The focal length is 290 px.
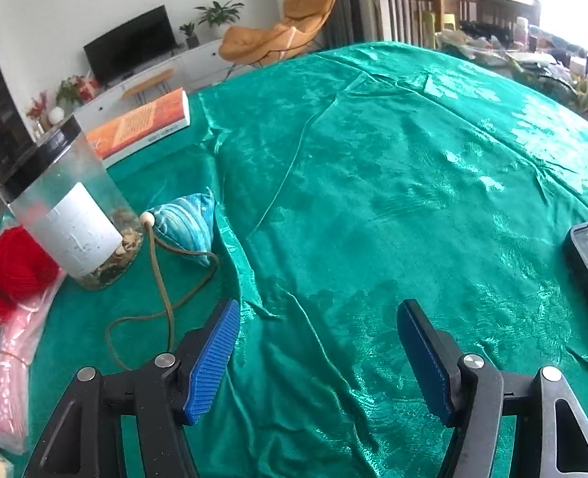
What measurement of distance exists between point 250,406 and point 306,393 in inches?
1.18

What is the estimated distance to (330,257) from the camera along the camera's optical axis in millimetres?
185

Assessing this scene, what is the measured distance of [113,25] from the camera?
182.5 cm

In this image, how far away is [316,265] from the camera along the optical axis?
18.3cm

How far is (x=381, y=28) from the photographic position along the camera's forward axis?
73.60 inches

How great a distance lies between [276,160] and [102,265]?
7.31 inches

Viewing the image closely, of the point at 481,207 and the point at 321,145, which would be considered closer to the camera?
the point at 481,207

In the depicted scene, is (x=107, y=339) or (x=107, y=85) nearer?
(x=107, y=339)

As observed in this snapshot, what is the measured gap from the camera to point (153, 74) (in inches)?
87.79

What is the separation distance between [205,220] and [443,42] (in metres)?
0.852

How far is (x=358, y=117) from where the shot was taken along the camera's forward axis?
0.984ft

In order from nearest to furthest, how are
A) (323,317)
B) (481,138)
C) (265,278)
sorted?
(323,317), (265,278), (481,138)

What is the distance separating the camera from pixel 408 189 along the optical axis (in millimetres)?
210

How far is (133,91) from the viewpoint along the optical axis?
6.976 ft

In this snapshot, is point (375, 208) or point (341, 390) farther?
point (375, 208)

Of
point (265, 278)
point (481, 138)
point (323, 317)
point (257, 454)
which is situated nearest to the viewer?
point (257, 454)

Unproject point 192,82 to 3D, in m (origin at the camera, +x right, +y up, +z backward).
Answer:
(-1.017, 1.502, -2.419)

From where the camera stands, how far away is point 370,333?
0.145 metres

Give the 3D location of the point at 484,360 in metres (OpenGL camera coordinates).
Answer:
(0.055, -0.037, -0.067)

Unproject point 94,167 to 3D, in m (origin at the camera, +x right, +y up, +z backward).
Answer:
(-0.160, 0.054, -0.187)

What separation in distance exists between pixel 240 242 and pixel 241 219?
0.079 feet

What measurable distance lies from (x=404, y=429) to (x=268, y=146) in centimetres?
27.5

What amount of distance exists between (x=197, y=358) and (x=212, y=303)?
104 mm
